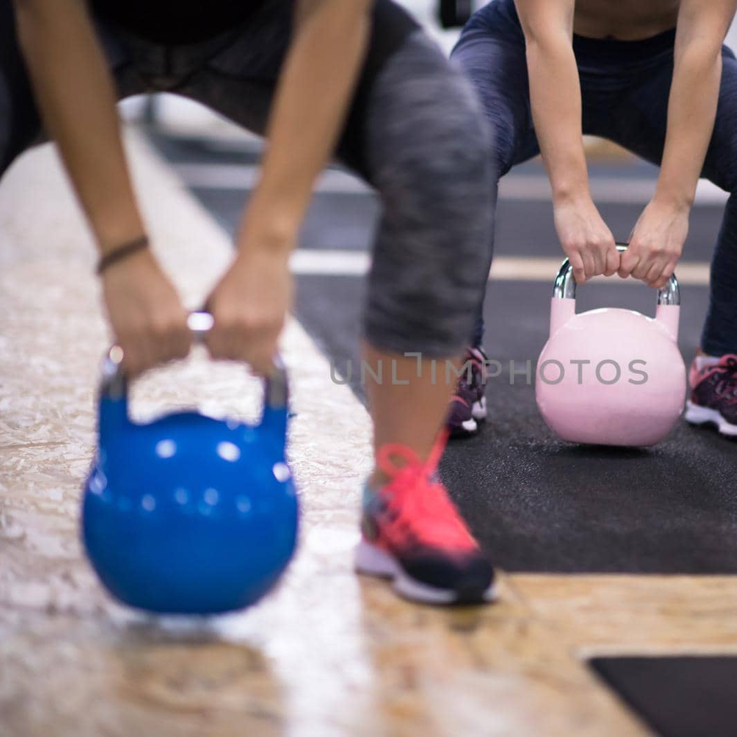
the blue kettlebell near (188, 502) z-depth:
6.1ft
nearer the camera, the pink kettlebell near (611, 368) or the coral red running shoe near (420, 535):
the coral red running shoe
the burgundy and pink sneaker near (735, 401) depth estimate:
8.7ft
the spot at pixel (170, 530)-to-spot at pixel (560, 132) depth gap:
2.1ft
real distance the coral red running shoe near (420, 535) to the pink kettlebell near (611, 368):
1.8ft
the spot at pixel (564, 627) camera range:
6.4ft
